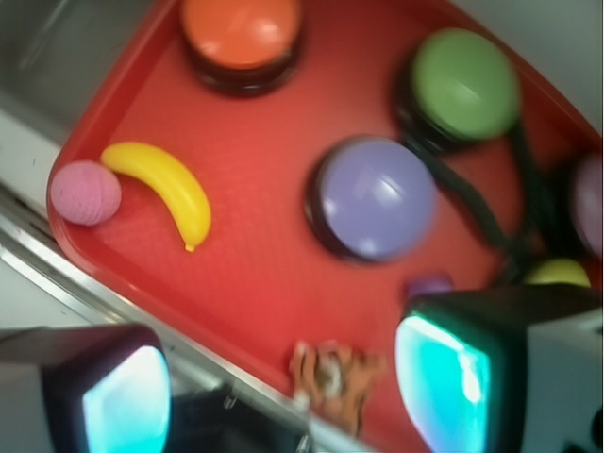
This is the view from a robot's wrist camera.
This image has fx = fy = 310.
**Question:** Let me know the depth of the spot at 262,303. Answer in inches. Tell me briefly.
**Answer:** Roughly 8.5 inches from the viewpoint.

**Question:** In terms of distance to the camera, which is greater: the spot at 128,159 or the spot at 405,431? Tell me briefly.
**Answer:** The spot at 405,431 lies farther out.

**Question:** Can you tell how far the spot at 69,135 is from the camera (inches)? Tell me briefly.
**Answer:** Close to 8.5 inches.

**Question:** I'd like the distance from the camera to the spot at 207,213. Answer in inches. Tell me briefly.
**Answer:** I'd say 7.9 inches.

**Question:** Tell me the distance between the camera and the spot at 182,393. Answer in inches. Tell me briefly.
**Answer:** 8.2 inches, roughly.

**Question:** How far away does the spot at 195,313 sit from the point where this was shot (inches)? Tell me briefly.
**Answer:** It's roughly 8.2 inches from the lens.

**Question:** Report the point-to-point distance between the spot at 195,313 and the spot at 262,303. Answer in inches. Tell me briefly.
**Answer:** Roughly 1.8 inches in a straight line.

